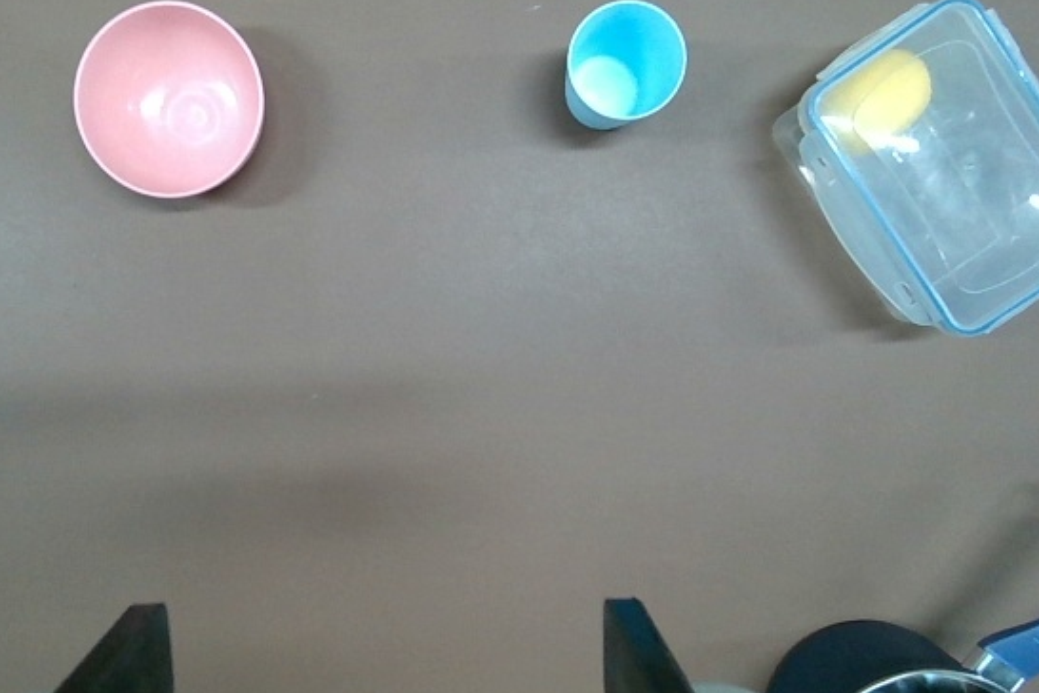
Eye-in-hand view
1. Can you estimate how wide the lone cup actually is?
3.2 in or so.
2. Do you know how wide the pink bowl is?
5.3 in or so.
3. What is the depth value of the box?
The box sits about 19.7 in away.
